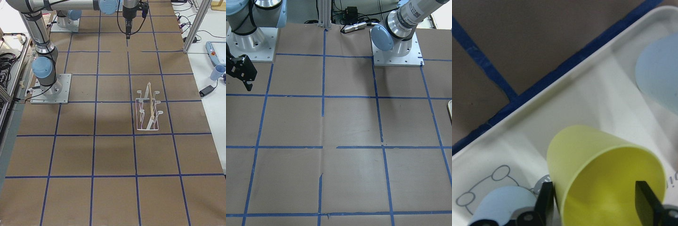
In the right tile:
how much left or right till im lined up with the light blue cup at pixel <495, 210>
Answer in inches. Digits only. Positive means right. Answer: -2.9
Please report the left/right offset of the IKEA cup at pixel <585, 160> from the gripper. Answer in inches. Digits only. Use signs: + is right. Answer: -0.3
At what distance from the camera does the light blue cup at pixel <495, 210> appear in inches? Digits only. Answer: 6.6
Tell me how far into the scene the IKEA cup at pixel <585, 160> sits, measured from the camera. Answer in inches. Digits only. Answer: 5.3
